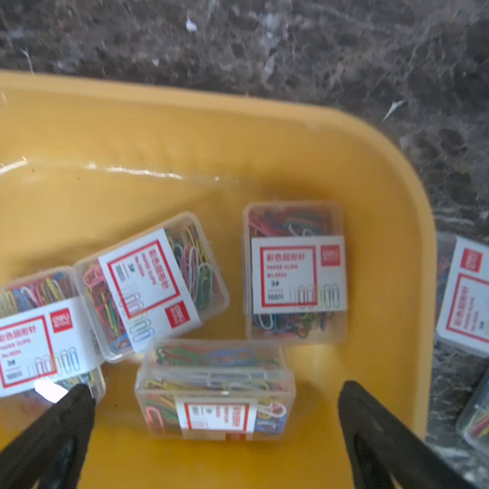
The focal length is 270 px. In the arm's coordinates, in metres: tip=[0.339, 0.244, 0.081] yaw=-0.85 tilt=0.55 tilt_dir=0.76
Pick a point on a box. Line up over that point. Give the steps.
Box: pixel (213, 389)
Going straight down, the gripper lands at: (219, 370)
Error right in the image ≈ -0.002 m
Error up in the image ≈ -0.007 m
Image right, in the arm's axes = (cos(yaw), sin(yaw)) = (cos(-0.85), sin(-0.85)) = (0.660, -0.751)
Image up, in the arm's axes = (-sin(yaw), cos(yaw)) = (0.751, 0.660)
Move = error right × image right + error up × image up = -0.002 × (0.660, -0.751) + (-0.007) × (0.751, 0.660) = (-0.007, -0.003) m
New position = tip + move = (0.339, 0.244) + (-0.007, -0.003) = (0.332, 0.241) m
Length of the move = √((-0.007)² + (-0.003)²) = 0.008 m
Lined up to begin with (within 0.02 m)? 0.008 < 0.02, so yes
